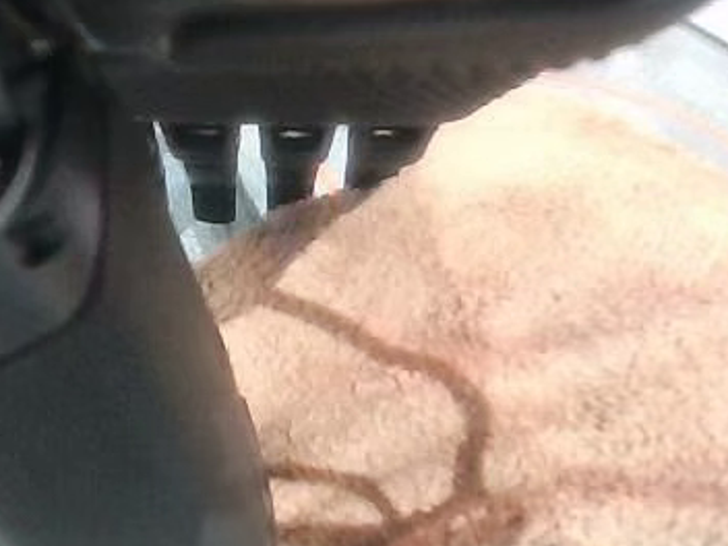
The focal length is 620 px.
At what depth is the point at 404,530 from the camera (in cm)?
12.6

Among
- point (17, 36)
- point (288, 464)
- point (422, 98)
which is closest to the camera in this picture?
point (17, 36)

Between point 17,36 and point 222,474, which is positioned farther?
point 222,474

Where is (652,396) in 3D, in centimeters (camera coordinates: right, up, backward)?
(5.6, -2.5, -14.0)

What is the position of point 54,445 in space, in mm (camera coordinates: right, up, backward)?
(-31, -17, -58)

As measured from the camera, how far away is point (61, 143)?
0.160ft

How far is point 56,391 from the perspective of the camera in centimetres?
5.5

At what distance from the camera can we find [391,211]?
153mm

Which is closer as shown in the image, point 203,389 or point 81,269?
point 81,269

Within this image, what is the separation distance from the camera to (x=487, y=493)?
13.0 cm

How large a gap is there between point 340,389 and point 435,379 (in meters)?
0.020

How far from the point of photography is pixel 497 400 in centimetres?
13.5

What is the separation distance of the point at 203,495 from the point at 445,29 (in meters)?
0.059

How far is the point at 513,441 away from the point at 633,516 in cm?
2.4

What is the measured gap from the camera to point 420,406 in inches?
5.26

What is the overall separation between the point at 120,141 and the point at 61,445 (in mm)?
31

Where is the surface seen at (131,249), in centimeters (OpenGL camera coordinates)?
(-2.2, 0.2, -5.7)

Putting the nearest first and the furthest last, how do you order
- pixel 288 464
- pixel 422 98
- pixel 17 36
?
pixel 17 36 < pixel 422 98 < pixel 288 464

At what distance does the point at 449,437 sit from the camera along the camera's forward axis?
0.132 meters

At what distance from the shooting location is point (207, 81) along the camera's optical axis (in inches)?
2.22

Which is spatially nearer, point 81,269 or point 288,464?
point 81,269
